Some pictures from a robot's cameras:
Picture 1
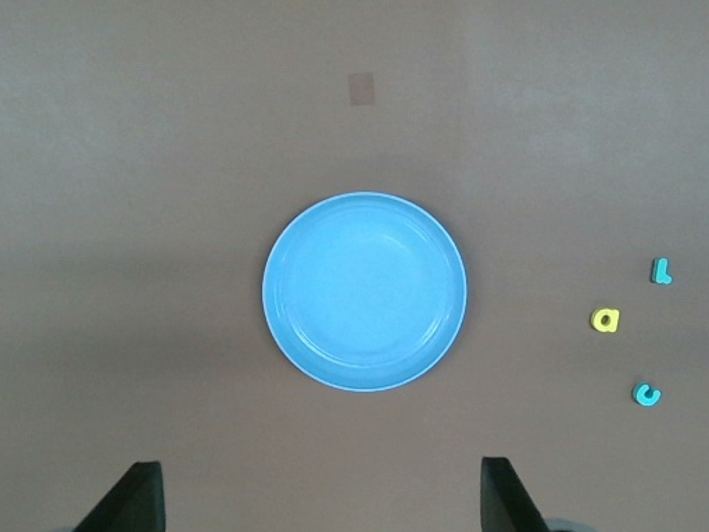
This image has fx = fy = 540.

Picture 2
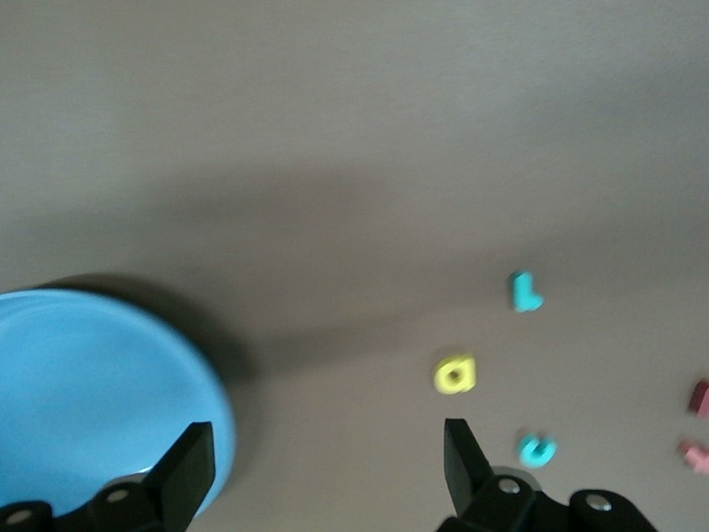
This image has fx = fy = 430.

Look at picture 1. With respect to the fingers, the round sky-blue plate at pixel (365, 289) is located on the right.
